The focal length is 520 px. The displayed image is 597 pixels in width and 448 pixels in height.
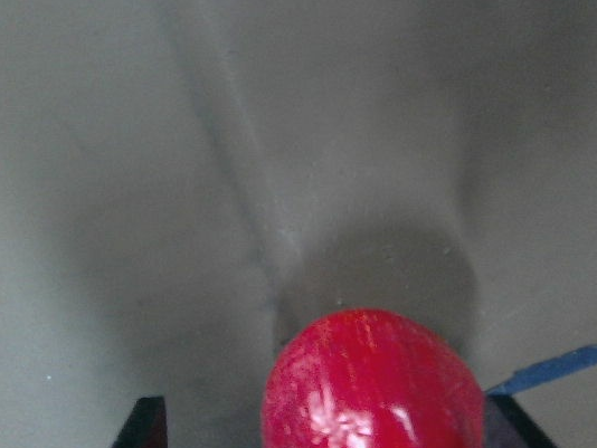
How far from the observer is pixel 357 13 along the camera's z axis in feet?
0.592

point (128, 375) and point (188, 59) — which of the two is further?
point (128, 375)

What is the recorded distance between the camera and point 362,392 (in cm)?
17.5

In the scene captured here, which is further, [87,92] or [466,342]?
[466,342]

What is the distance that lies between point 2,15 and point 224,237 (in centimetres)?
11.0

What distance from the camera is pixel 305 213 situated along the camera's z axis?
19.8 cm

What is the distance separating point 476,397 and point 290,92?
12.8 centimetres

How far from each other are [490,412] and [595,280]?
9.9 centimetres

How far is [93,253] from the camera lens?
19.8 centimetres

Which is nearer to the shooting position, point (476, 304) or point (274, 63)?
point (274, 63)

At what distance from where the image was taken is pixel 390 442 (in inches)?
6.65

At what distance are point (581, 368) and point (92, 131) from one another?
218 millimetres

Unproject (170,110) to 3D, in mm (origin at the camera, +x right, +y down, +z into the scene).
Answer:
(-46, -41, 186)

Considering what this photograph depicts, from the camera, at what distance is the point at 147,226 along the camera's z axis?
19.6 centimetres

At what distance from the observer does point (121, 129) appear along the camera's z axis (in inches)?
7.35

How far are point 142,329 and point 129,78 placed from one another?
0.319 ft

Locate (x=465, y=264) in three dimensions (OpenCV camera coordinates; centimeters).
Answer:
(6.6, 1.6, 20.6)

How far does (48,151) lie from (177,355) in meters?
0.094

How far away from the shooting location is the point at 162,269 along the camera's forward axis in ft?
0.659

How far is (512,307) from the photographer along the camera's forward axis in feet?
0.694

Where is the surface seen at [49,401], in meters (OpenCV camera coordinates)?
(-0.103, 0.074, 0.214)
